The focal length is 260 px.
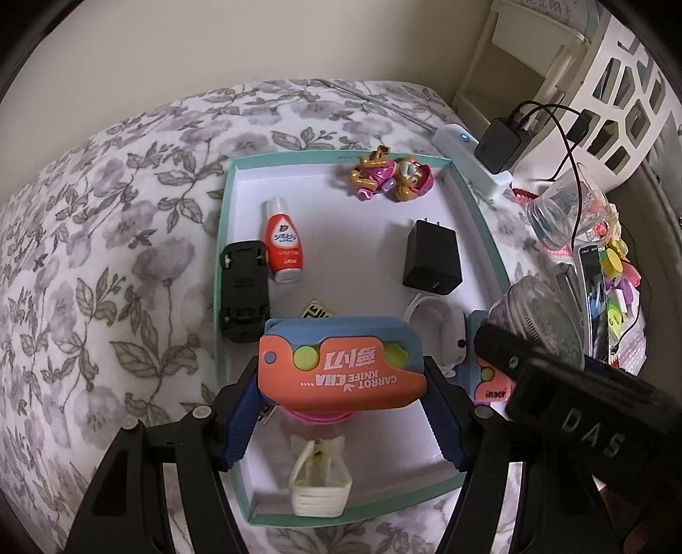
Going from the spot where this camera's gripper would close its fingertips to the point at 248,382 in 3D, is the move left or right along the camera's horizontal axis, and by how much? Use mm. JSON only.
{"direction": "left", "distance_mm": 35}

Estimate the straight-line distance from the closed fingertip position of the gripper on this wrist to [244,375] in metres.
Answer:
0.051

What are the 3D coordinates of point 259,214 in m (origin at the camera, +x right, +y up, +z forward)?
(-0.072, 0.070, 0.220)

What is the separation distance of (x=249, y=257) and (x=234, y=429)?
13.0 centimetres

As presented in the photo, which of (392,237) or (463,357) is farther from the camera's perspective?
(392,237)

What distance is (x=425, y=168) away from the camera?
22.0 centimetres

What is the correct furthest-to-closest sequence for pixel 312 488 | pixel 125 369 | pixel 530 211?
pixel 530 211
pixel 125 369
pixel 312 488

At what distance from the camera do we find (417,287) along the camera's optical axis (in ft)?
0.685

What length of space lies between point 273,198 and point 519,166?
34.4 centimetres

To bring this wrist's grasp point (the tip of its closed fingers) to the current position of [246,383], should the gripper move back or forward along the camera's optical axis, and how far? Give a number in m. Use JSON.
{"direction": "back", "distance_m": 0.039}

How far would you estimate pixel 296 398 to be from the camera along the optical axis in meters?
0.096

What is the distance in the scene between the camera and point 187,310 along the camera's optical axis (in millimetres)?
185

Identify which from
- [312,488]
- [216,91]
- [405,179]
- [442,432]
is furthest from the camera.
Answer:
[216,91]

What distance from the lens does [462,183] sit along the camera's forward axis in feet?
0.775

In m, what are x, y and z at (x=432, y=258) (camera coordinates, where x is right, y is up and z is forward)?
(0.070, 0.026, 0.190)

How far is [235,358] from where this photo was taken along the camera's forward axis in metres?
0.174

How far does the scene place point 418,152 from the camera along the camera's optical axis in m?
0.288

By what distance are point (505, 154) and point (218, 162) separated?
324 mm

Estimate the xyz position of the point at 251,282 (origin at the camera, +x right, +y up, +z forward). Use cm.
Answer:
(-6.0, 0.7, 17.2)

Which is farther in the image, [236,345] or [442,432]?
[236,345]

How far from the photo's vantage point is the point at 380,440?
0.536 ft

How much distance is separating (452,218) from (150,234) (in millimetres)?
309

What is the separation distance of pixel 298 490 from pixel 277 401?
5.3cm

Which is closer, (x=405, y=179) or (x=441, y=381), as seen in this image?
(x=441, y=381)

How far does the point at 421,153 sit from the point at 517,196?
0.525ft

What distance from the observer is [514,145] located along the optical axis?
205 millimetres

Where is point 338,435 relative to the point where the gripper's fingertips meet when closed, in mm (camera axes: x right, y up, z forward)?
(-1, -63, 32)
